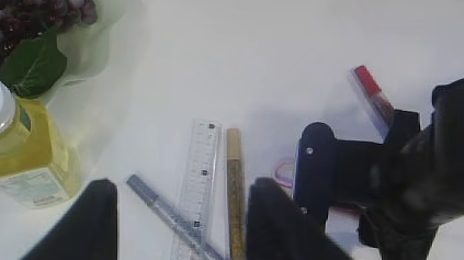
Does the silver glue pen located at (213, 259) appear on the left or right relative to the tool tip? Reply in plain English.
Relative to the end effector, the silver glue pen falls on the right.
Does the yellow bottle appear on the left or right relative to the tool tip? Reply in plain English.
Relative to the end effector, the yellow bottle falls on the left.
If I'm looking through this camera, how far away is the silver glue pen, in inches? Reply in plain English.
The camera sees the silver glue pen at a depth of 19.2 inches.
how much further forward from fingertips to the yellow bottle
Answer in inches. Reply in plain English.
In the gripper's forward direction, the gap from the tips to the yellow bottle measures 9.8 inches.
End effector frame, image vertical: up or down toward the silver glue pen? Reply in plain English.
To aim directly at the silver glue pen, the end effector must shift, in its own camera frame, down.
